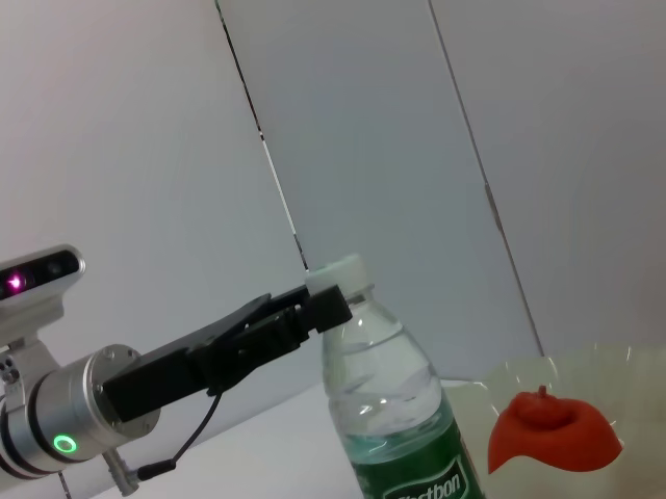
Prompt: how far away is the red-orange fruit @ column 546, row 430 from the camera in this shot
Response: 415 mm

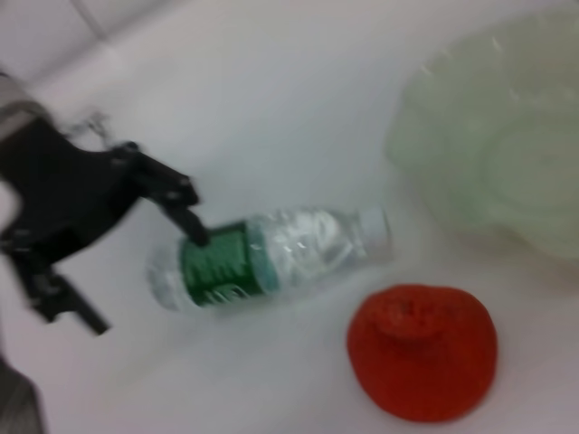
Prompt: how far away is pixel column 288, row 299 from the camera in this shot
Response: 417 mm

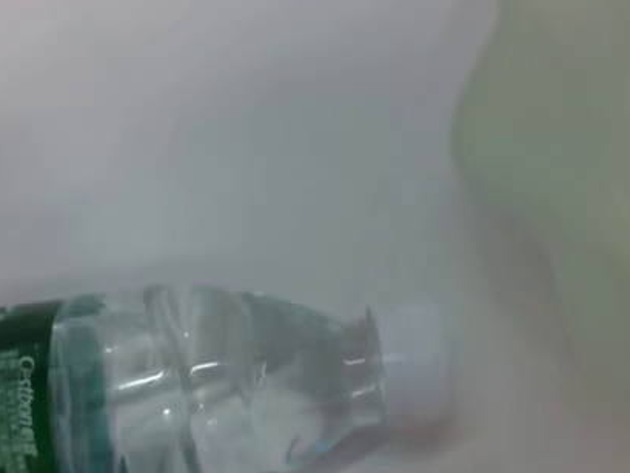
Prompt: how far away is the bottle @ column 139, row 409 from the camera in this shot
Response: 223 mm

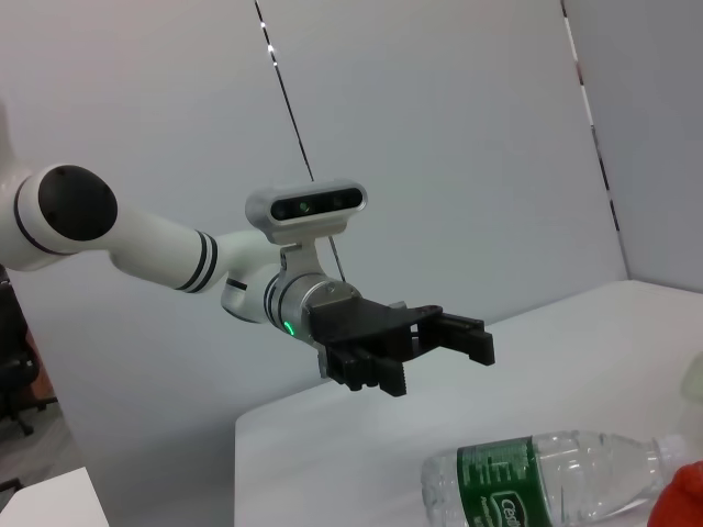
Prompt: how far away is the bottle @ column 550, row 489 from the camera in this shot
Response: 433 mm

